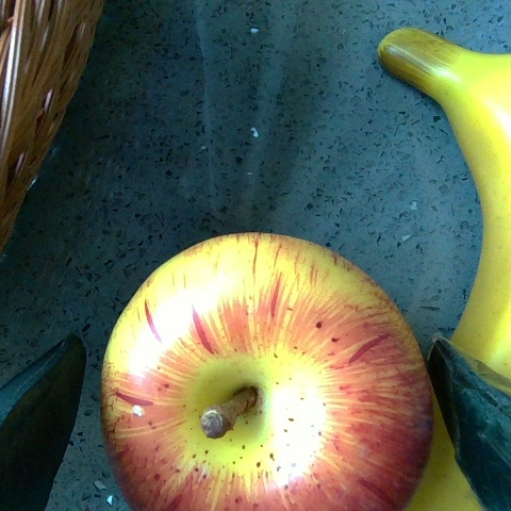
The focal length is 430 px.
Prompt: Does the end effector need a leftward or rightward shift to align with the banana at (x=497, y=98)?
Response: Right.

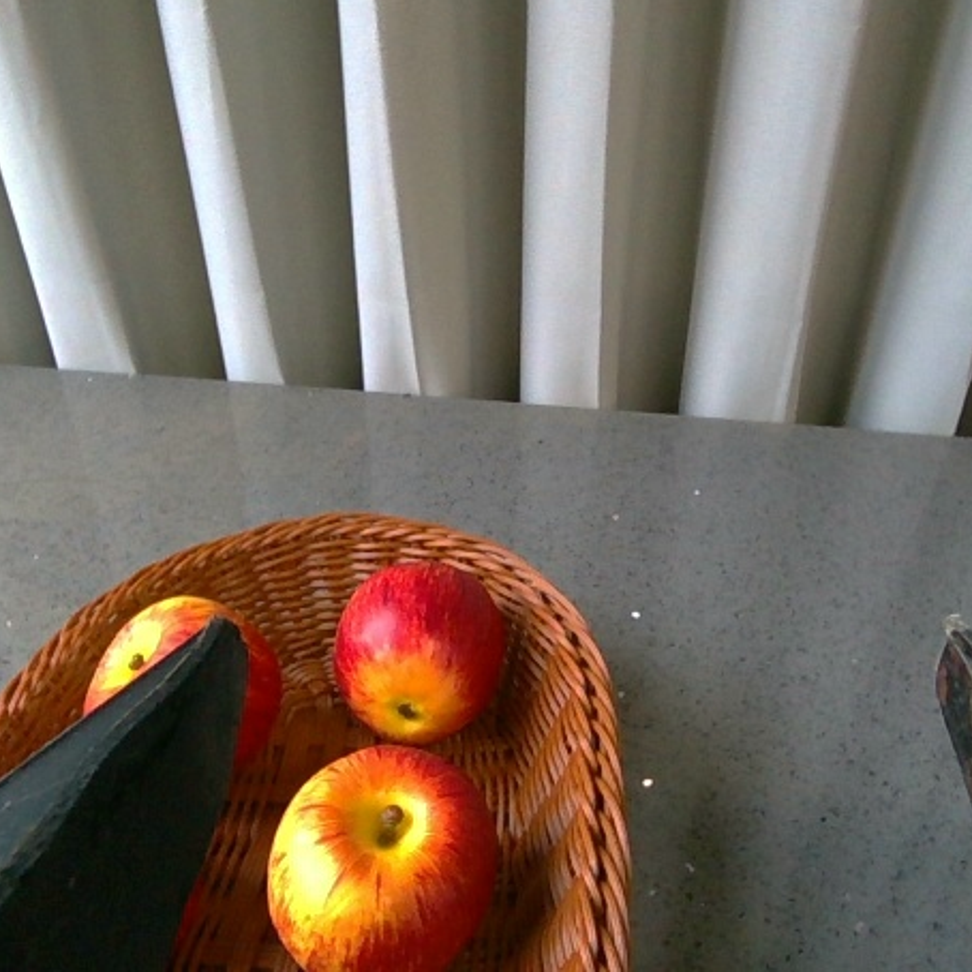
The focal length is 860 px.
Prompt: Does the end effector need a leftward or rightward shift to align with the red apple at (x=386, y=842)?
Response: Left.

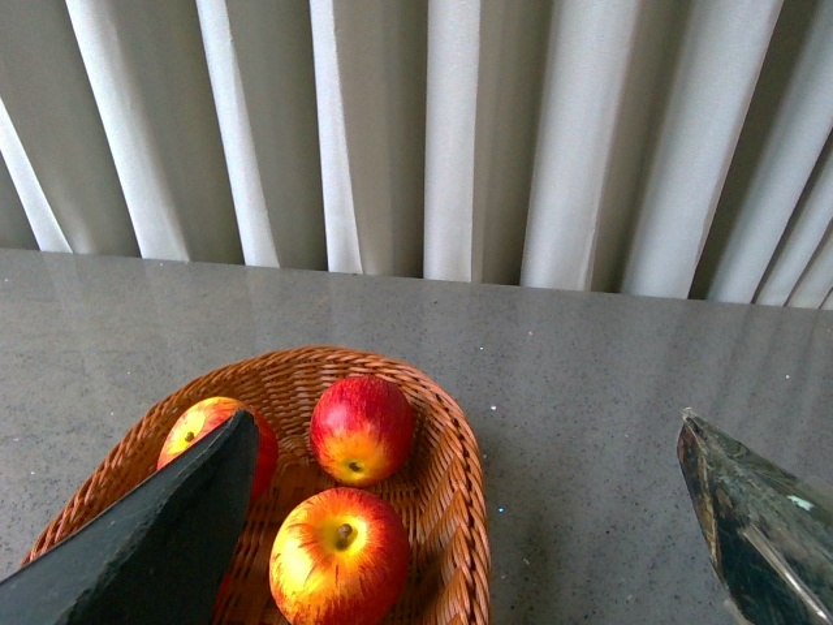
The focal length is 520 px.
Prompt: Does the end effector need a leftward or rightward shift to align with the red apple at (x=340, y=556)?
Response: Left.

